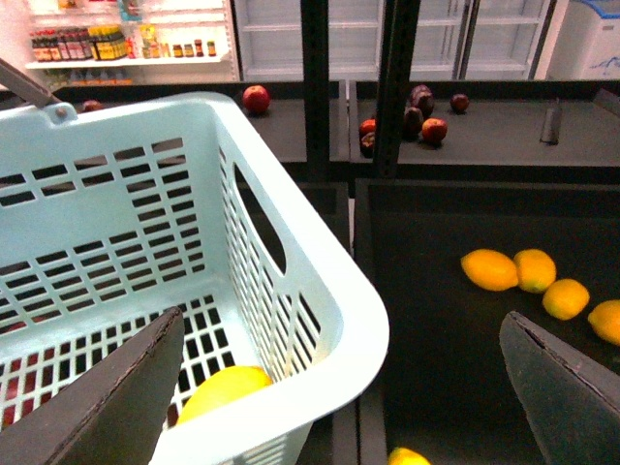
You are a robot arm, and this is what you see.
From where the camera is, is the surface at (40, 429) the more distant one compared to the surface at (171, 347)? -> no
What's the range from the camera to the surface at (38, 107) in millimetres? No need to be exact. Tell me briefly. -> 276 mm from the camera.
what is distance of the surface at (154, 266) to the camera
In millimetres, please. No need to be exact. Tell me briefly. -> Looks like 363 mm.
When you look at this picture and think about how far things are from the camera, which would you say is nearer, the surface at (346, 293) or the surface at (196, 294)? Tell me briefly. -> Closer: the surface at (346, 293)
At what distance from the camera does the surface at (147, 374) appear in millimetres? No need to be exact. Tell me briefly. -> Estimated at 80 mm.
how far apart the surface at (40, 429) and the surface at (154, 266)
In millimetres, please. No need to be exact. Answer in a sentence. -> I'd say 320 mm.
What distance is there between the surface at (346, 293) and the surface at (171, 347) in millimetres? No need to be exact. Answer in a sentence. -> They're about 93 mm apart.
